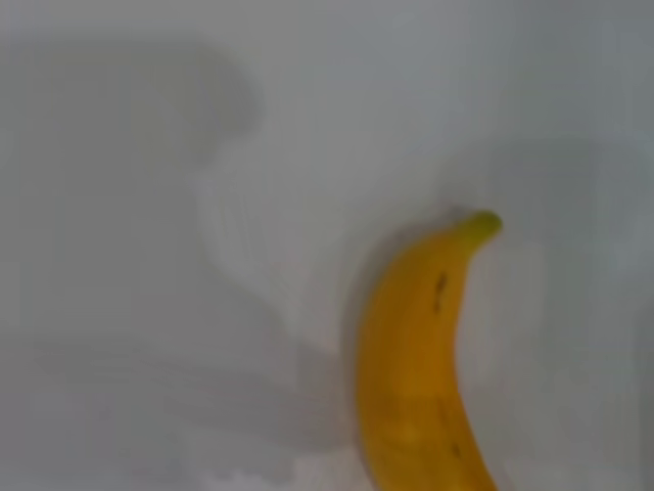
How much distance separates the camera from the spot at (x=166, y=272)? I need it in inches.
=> 9.1
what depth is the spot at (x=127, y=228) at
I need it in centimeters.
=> 22.6
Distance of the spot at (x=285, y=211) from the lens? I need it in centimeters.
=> 24.7
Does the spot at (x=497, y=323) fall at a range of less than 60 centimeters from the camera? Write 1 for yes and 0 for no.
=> 1
